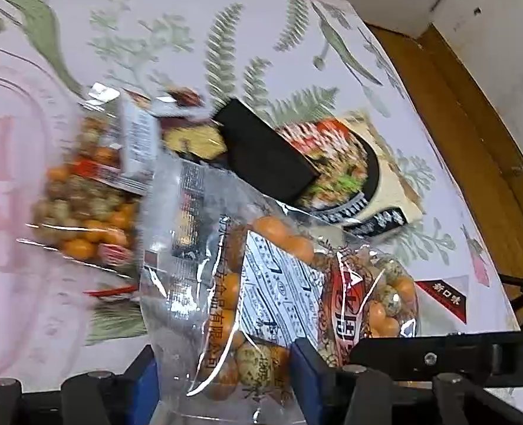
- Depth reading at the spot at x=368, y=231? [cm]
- 39.6 centimeters.
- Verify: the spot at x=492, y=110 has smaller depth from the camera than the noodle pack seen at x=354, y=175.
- No.
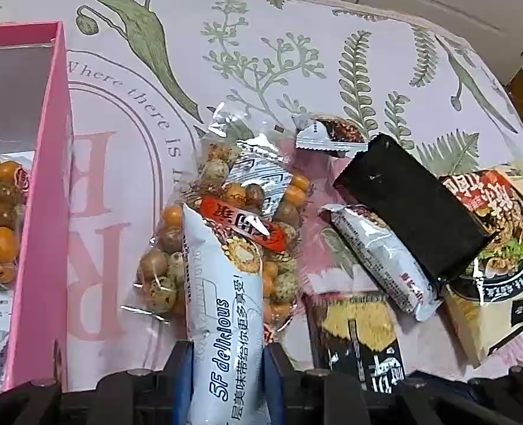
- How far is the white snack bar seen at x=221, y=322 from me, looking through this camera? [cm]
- 14.6 centimeters.
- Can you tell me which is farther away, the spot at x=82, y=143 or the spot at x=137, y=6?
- The spot at x=137, y=6.
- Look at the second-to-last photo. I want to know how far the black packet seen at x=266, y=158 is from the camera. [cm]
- 38.4 centimeters.
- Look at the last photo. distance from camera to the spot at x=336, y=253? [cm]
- 30.0 centimeters.
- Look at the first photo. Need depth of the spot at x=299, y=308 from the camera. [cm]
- 15.8 centimeters.
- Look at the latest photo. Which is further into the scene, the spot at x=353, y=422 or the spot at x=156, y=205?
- The spot at x=156, y=205.
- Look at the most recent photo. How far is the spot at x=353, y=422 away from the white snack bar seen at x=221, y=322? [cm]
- 7.6 centimeters.
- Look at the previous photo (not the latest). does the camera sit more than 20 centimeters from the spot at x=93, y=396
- No.
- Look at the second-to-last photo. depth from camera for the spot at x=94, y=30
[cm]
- 46.1 centimeters.
